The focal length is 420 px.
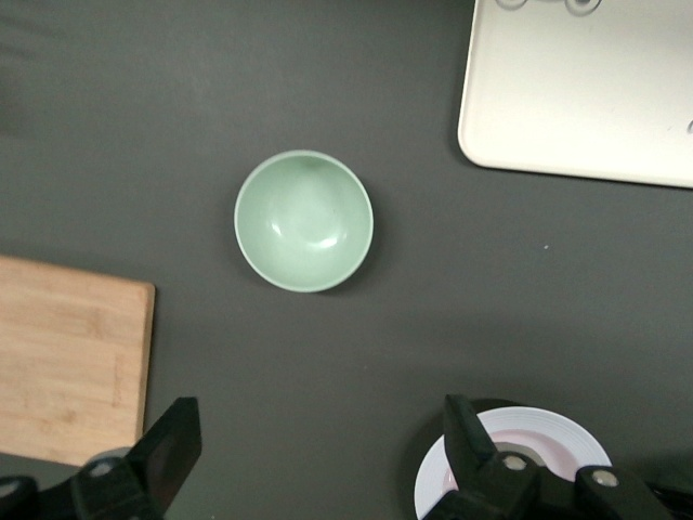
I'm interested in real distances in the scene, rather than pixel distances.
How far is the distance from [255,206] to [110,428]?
324 millimetres

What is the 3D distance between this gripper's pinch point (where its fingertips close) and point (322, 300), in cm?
31.0

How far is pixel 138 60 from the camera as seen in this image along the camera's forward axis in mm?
440

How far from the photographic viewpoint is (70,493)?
99mm

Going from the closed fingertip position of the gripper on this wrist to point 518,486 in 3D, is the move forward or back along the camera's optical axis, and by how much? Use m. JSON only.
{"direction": "back", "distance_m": 0.069}

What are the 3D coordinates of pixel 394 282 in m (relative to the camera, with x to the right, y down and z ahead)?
(0.050, 0.019, 0.465)

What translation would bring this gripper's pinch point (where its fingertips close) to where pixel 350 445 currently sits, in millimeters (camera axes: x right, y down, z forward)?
(11, 154, 335)

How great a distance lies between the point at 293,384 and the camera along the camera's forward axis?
0.490 m

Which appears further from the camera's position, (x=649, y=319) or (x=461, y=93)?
(x=649, y=319)

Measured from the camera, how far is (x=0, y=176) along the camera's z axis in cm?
46.6

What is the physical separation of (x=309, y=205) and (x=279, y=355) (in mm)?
177

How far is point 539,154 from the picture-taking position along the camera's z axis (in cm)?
43.3

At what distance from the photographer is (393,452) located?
1.633 ft

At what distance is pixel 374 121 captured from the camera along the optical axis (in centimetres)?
44.0

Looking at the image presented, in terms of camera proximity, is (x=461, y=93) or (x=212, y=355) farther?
(x=212, y=355)

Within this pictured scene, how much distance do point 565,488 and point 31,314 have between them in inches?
22.13

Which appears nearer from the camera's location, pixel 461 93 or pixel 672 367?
pixel 461 93

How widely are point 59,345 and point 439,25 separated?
546mm

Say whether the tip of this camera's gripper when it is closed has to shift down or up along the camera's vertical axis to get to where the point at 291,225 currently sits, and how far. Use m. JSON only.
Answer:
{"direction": "up", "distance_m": 0.104}

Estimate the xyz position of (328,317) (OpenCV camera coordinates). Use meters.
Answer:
(-0.024, 0.060, 0.475)

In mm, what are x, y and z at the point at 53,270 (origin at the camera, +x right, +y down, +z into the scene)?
(-335, 6, 470)

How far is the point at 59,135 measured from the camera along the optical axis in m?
0.456

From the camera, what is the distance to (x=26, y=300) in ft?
1.559

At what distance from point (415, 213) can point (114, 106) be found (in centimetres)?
34.5

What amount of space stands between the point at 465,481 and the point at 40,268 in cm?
52.5
